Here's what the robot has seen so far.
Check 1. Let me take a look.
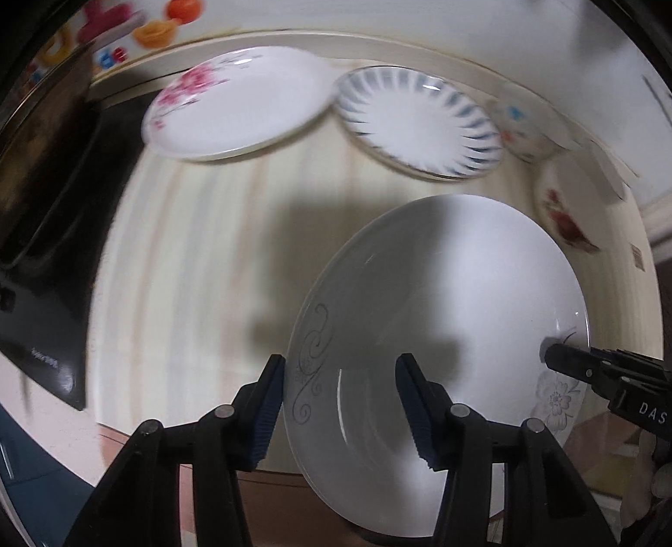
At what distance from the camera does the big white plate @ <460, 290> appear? 14.7 cm
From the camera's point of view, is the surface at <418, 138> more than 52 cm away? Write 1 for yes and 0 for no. 0
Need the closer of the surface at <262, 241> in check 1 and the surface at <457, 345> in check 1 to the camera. the surface at <457, 345> in check 1
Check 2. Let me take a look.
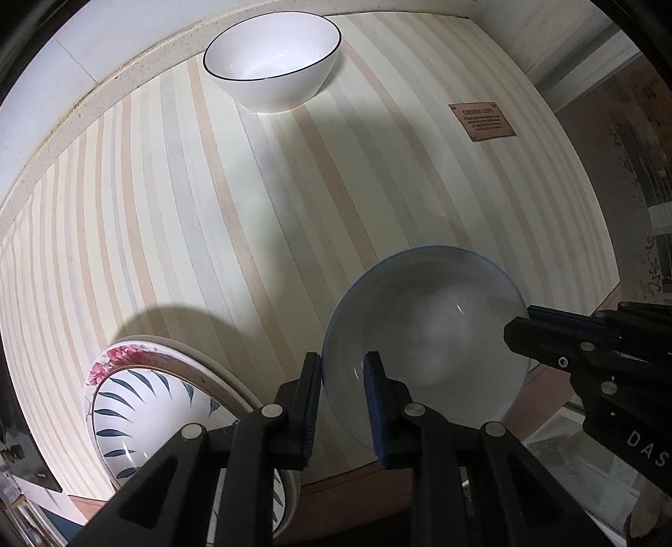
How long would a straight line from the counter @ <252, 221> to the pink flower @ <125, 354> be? 13.9 cm
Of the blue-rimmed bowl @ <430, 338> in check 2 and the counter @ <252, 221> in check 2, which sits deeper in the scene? the counter
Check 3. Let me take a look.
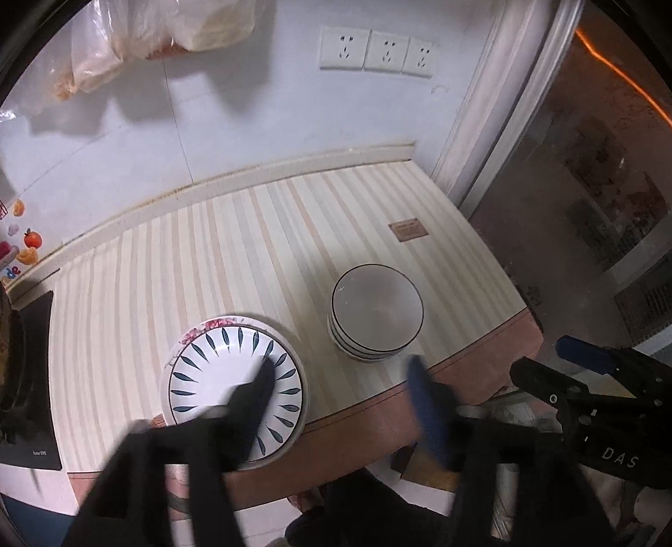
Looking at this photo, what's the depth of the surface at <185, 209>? 49.9 cm
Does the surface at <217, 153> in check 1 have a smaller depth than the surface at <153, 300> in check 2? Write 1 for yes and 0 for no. 0
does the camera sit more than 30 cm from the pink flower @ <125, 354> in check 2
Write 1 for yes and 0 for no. 0
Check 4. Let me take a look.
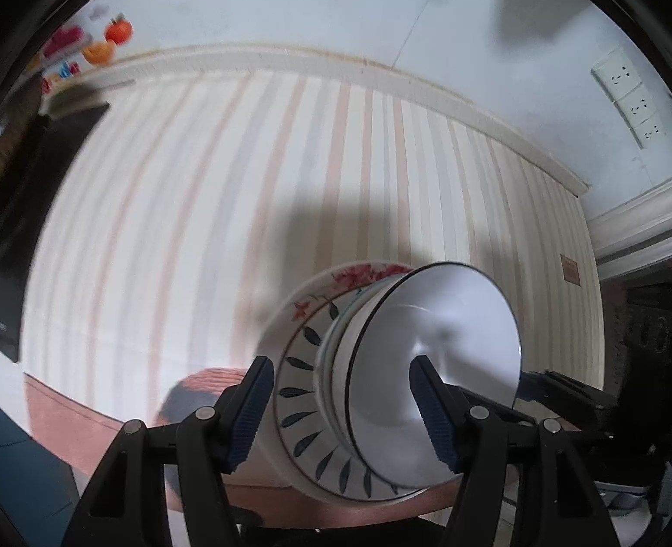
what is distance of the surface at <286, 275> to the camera 23.5 cm
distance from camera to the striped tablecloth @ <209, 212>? 23.4 cm
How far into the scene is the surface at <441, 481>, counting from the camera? 10.6 cm
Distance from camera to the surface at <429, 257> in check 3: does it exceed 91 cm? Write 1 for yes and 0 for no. 0
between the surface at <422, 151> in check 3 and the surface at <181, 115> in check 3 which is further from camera the surface at <422, 151> in check 3
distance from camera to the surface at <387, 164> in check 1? 26.2 cm
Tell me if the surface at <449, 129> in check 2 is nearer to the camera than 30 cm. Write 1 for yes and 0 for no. 1
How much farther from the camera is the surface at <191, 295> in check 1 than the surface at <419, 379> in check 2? 6.1 cm
